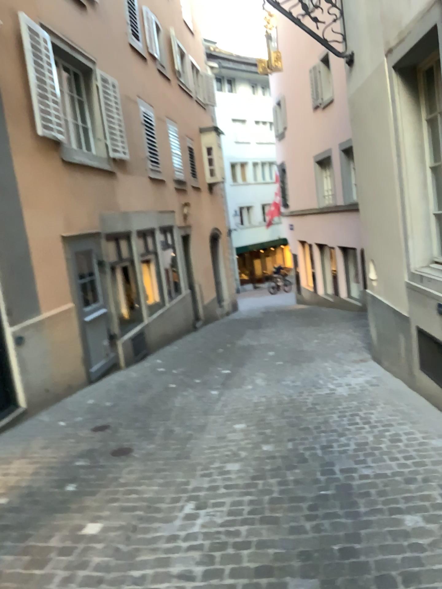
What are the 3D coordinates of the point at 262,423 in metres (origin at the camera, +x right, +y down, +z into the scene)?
(0.37, 1.17, 4.23)

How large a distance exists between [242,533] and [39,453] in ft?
7.29

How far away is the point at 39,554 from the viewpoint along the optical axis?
251 centimetres

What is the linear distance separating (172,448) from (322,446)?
46.0 inches

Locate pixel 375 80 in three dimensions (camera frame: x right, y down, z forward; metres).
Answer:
(1.40, -1.87, 4.42)

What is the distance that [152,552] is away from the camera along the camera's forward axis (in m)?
2.41

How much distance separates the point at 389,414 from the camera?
398 centimetres

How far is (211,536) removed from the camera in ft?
8.13

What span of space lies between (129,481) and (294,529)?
133cm

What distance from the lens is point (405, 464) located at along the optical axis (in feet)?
9.88

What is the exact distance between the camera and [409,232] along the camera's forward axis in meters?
4.30

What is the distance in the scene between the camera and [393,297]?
4727 mm

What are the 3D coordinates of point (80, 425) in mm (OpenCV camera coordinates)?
(-1327, 1311, 4684)

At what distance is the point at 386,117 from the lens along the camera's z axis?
4273 mm

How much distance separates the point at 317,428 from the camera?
12.8 feet

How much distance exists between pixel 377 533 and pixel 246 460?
1259 millimetres

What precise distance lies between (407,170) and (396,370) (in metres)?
1.98
